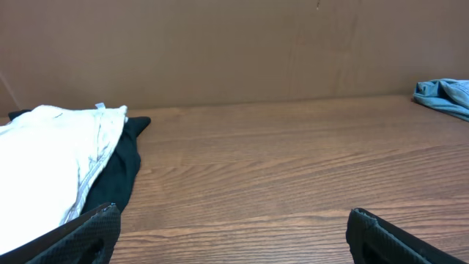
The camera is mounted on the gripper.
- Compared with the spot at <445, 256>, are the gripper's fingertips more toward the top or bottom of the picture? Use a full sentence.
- The gripper's fingertips are nearer the top of the picture than the spot at <445, 256>.
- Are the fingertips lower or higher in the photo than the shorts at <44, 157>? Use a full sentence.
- The fingertips are lower in the photo.
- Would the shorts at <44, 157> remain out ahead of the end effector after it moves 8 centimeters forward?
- yes
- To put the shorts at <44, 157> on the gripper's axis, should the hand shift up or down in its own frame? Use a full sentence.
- For pointing at the shorts at <44, 157>, the required vertical shift in the gripper's own frame is down.
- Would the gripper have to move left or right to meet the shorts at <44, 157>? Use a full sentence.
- The shorts at <44, 157> are positioned to the gripper's left.
